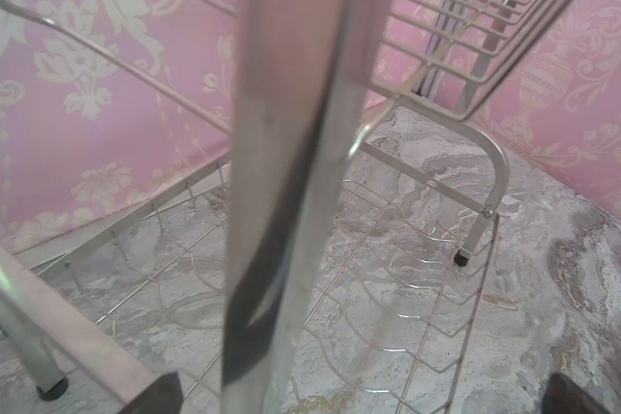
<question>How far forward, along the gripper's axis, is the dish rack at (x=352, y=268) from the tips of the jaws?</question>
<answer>25.5cm</answer>
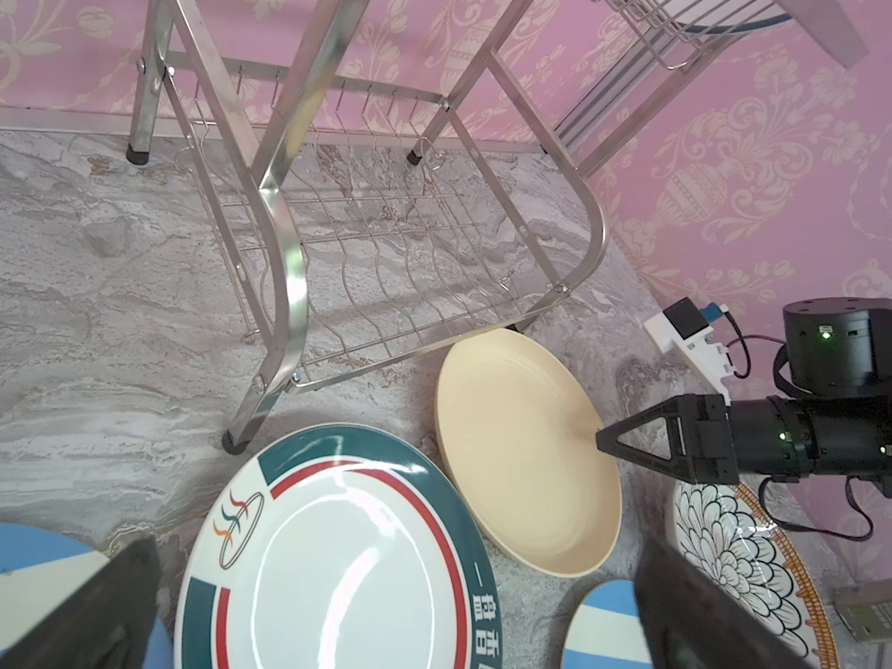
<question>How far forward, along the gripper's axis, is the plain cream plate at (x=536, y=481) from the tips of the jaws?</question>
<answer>25.3cm</answer>
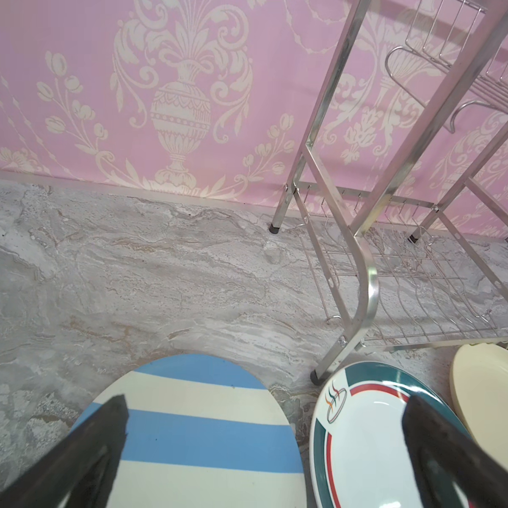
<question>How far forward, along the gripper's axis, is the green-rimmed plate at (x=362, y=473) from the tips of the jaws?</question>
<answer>9.5cm</answer>
